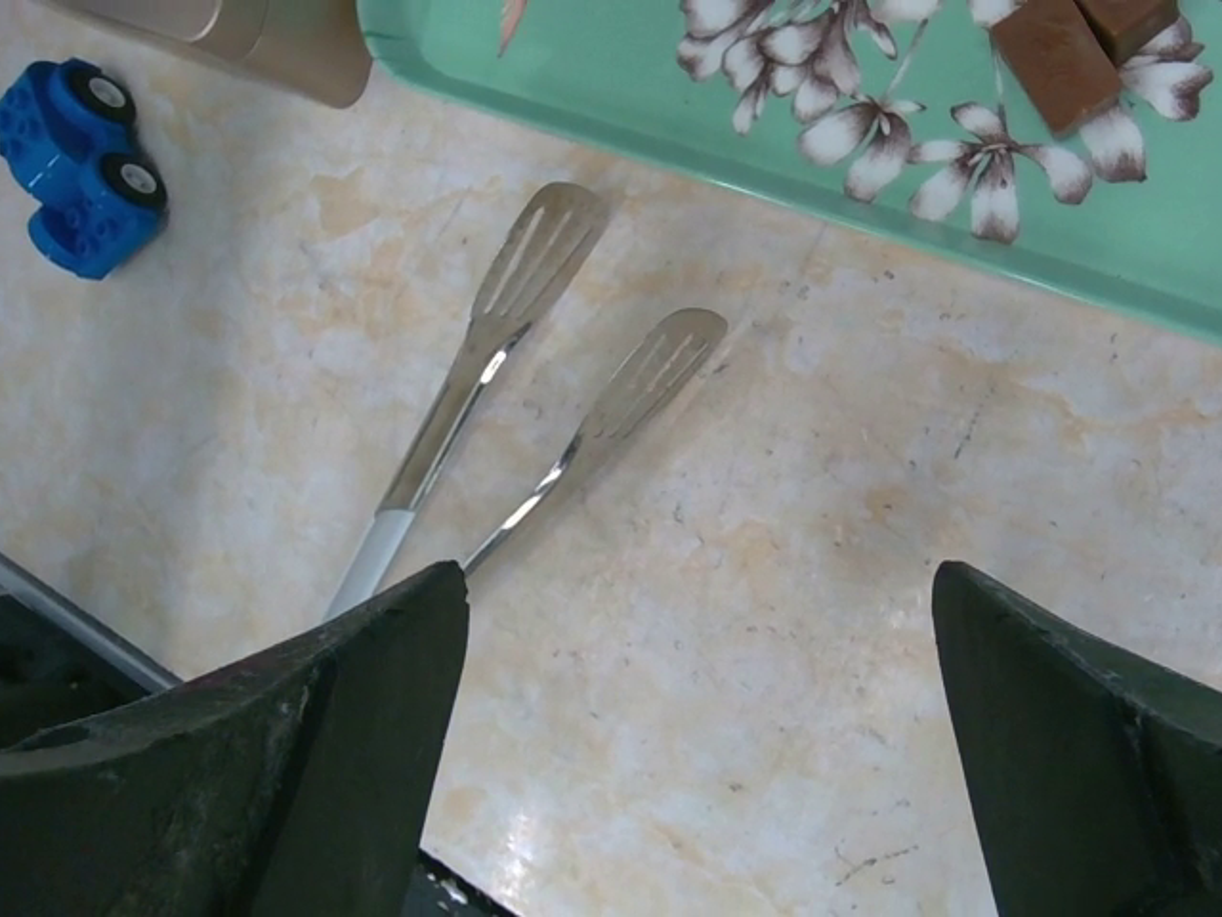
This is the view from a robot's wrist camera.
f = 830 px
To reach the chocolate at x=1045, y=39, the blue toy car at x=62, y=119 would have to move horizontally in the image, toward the right.
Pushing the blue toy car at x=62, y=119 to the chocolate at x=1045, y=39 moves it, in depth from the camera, closer
